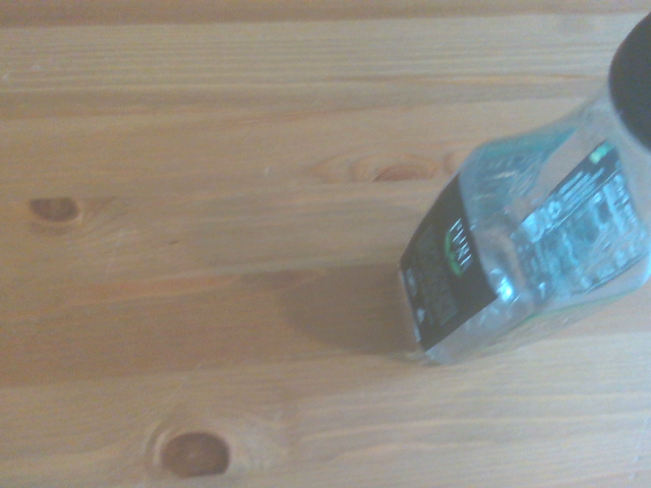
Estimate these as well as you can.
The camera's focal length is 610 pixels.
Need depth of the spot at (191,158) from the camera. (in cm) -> About 33.2cm
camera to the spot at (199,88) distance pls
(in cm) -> About 34.8cm
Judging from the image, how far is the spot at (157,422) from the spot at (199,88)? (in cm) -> About 18.2cm
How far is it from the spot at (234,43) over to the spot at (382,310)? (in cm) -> About 17.9cm
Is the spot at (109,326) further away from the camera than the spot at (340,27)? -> No
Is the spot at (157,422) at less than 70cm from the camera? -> Yes
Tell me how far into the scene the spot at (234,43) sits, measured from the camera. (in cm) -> About 36.0cm
